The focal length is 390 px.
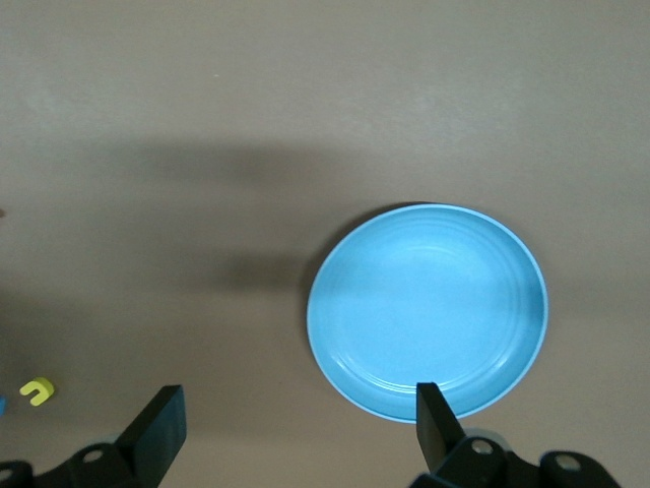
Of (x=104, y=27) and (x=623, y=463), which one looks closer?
(x=104, y=27)

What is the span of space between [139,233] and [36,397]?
8.00 inches

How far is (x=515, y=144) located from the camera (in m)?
0.309

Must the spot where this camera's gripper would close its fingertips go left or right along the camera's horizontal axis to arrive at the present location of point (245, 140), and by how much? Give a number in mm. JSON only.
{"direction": "left", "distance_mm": 55}

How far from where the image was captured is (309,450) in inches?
15.43

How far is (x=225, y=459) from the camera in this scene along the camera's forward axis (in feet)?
1.310

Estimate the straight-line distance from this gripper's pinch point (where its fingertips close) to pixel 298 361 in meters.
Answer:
0.209

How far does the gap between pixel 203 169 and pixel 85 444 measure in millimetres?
316

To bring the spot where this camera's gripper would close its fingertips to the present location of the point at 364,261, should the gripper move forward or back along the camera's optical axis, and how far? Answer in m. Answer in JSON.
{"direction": "forward", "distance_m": 0.168}

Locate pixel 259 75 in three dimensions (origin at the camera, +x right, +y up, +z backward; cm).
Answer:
(-5.3, 13.2, -30.4)

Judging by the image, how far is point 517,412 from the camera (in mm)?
370

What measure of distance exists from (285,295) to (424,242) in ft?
0.420

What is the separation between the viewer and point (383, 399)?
0.356 m

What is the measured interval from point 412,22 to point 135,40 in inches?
8.35

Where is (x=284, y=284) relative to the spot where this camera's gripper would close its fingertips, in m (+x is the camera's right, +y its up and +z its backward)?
(-0.026, 0.026, -0.183)

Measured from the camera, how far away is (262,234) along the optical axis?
13.24 inches

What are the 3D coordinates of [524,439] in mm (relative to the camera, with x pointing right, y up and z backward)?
(191, -188, -377)

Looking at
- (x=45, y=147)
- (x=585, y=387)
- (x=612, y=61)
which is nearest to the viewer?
(x=612, y=61)

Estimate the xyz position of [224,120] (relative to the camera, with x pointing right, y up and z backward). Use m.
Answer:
(-0.082, 0.100, -0.313)

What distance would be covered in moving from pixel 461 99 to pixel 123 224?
0.298m

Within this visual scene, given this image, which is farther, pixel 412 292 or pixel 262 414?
pixel 262 414

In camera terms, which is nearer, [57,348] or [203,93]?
[203,93]

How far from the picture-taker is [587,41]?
288 mm

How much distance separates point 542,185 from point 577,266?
0.079 meters

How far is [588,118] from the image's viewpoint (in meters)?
0.301

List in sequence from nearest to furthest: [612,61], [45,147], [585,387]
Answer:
[612,61] → [45,147] → [585,387]

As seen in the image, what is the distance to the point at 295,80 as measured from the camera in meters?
0.304
